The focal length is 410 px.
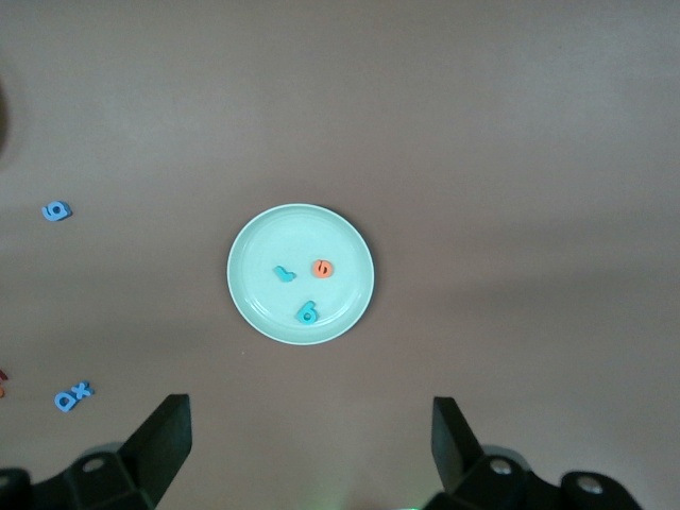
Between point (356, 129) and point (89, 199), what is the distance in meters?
0.381

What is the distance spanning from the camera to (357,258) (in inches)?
22.03

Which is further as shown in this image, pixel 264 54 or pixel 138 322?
pixel 138 322

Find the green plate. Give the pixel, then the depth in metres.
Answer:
(255, 287), 0.578 metres

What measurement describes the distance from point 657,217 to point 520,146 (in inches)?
8.31

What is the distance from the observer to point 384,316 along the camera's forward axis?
0.590m

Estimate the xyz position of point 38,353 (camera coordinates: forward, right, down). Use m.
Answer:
(0.627, -0.468, 0.149)

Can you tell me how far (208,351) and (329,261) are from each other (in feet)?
0.761

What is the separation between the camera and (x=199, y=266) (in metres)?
0.584

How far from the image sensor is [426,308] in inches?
23.05

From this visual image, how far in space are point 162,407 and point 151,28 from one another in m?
0.536

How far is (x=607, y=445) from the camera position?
62.5 centimetres

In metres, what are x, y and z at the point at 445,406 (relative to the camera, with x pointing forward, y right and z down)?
(0.137, 0.034, 0.050)

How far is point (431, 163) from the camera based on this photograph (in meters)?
0.538

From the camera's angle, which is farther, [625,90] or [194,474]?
[194,474]

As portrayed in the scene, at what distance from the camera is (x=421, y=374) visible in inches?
24.00

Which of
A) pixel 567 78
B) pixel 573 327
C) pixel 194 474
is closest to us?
pixel 567 78

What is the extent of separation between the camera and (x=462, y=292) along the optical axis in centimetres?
57.8
